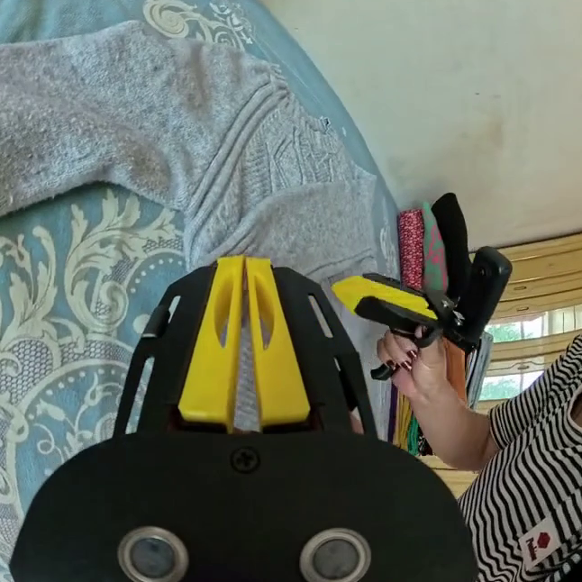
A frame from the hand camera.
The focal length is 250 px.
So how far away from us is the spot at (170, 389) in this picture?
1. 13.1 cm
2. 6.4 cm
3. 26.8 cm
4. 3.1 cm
2.
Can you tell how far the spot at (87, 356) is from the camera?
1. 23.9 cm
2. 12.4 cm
2.
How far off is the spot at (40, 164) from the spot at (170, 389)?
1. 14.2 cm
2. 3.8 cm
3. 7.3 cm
1.
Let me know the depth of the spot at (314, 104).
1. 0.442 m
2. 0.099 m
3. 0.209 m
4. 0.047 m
1.
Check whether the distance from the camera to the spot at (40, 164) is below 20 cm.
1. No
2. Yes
2.
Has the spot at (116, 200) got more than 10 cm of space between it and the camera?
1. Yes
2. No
1.
